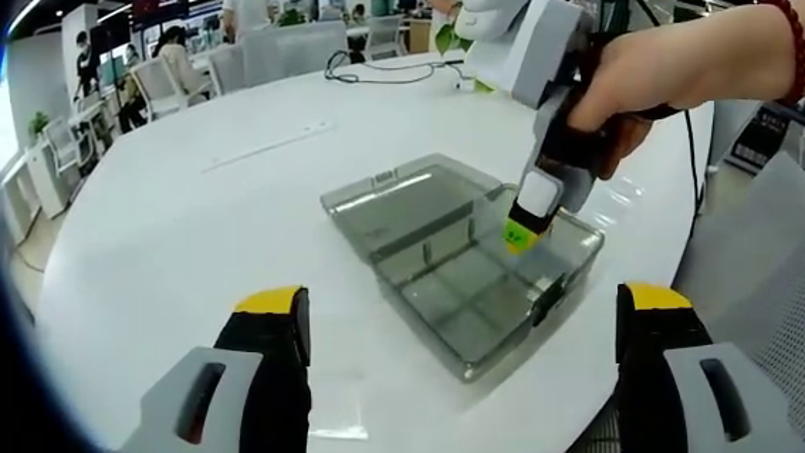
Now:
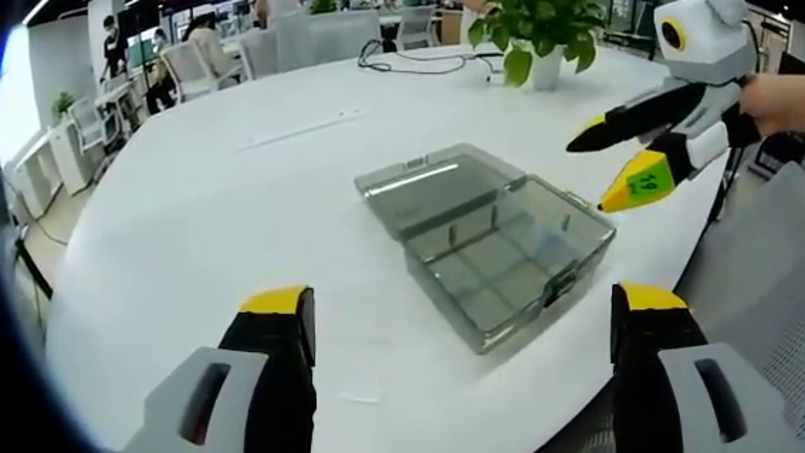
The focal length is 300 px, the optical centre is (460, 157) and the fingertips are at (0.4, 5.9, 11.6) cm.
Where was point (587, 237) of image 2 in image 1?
[572, 246]
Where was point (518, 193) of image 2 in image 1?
[496, 204]
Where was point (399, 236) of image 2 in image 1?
[370, 258]
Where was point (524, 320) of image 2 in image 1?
[512, 342]
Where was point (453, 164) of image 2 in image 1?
[425, 174]
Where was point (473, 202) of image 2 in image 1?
[449, 216]
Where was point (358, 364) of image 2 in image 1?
[338, 399]
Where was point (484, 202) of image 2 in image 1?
[460, 215]
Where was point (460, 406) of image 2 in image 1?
[449, 440]
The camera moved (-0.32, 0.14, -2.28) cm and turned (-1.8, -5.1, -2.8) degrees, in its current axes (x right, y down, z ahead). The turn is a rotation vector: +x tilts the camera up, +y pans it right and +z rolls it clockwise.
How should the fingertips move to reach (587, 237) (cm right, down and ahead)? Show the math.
In image 1: (572, 246)
Lens distortion: too large to triangulate
Estimated depth: about 27.0 cm
Right of the camera: about 12.5 cm
Down from the camera: about 7.9 cm
From the fingertips = (right, down, depth) - fingertips = (12.5, 7.9, 27.0) - (0.4, 5.9, 11.6) = (12.1, 2.0, 15.4) cm
Between the fingers? no
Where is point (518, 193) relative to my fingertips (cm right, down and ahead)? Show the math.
In image 1: (496, 204)
Lens distortion: small
Corrected for the turn = (496, 204) rotated by (1.8, 5.1, 2.8) degrees = (521, 197)
Parallax in y = 197 - 193 = 4 px, too small to triangulate
Estimated depth: about 32.2 cm
Right of the camera: about 6.4 cm
Down from the camera: about 4.0 cm
From the fingertips = (right, down, depth) - fingertips = (6.4, 4.0, 32.2) - (0.4, 5.9, 11.6) = (6.0, -1.9, 20.6) cm
Between the fingers? no
